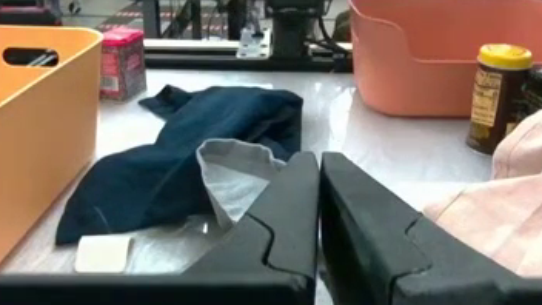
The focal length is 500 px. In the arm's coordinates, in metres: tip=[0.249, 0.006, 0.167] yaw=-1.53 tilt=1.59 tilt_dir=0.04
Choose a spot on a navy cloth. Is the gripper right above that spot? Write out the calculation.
Navy cloth: pixel (140, 188)
Going straight down, the gripper lands: below the image
Gap right in the image ~ -0.124 m
Gap up in the image ~ 0.267 m
Image right, in the arm's axes = (cos(yaw), sin(yaw)) = (cos(-1.53), sin(-1.53)) = (0.041, -0.999)
Image up, in the arm's axes = (-sin(yaw), cos(yaw)) = (0.999, 0.041)
Move = gap right * image right + gap up * image up = -0.124 * (0.041, -0.999) + 0.267 * (0.999, 0.041) = (0.262, 0.135) m
Goal = tip + move = (0.249, 0.006) + (0.262, 0.135) = (0.511, 0.141) m
Distance to move = sqrt(0.262**2 + 0.135**2) = 0.295 m
Lined up (within 0.02 m)? 0.295 >= 0.02, so no
